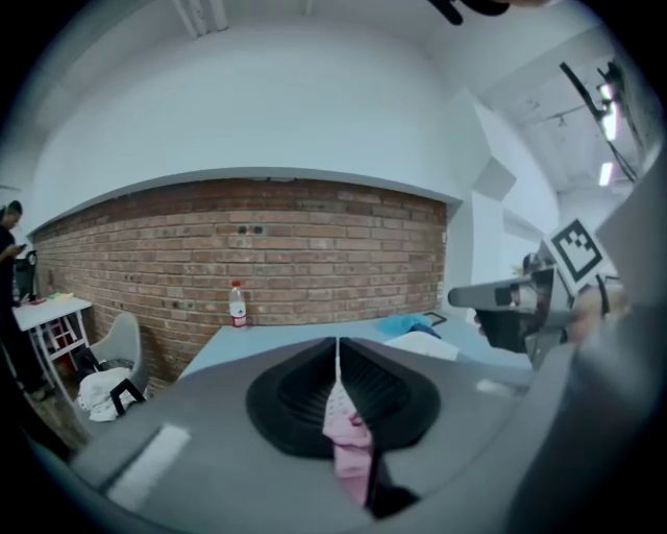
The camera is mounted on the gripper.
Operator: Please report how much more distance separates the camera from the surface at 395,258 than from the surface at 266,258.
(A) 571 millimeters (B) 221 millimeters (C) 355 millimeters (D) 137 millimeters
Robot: D
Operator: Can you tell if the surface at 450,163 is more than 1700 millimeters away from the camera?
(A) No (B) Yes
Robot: A
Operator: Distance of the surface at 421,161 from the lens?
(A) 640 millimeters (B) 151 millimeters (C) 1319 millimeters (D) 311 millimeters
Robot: A
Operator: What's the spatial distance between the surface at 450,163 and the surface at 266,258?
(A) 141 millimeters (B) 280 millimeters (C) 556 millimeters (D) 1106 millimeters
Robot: D
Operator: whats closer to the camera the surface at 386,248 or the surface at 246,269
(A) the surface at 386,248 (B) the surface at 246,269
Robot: B
